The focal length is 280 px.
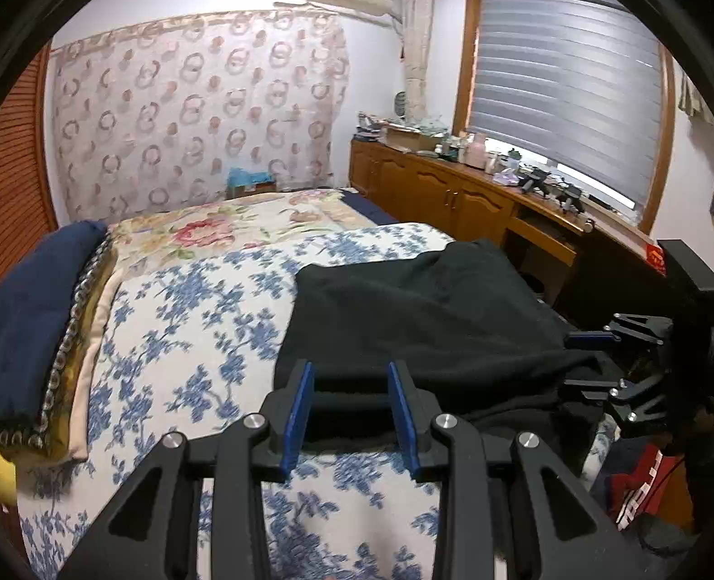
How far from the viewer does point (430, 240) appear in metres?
0.478

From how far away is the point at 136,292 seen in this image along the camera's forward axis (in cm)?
27.8

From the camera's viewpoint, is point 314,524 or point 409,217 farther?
point 409,217

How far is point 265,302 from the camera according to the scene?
29.5cm

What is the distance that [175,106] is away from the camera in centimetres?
126.3

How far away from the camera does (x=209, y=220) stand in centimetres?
111.1

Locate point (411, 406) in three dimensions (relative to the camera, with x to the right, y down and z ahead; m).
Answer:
(0.018, 0.038, 0.084)

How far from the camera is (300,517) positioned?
129mm

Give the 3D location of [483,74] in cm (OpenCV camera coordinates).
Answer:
(90.4, -153.7, 138.6)

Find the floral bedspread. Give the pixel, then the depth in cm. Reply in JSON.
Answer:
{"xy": [187, 322], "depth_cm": 25.4}

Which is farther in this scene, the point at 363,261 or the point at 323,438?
the point at 363,261

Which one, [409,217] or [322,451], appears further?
[409,217]

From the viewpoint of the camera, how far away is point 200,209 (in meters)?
1.179

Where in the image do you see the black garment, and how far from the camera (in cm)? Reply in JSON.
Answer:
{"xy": [428, 313], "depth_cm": 24.9}

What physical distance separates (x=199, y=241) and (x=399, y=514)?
1.087 m

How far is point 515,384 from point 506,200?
1309 mm

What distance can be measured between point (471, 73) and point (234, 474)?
2279 millimetres

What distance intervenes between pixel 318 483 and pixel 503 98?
6.968 feet

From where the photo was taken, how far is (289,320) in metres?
0.257
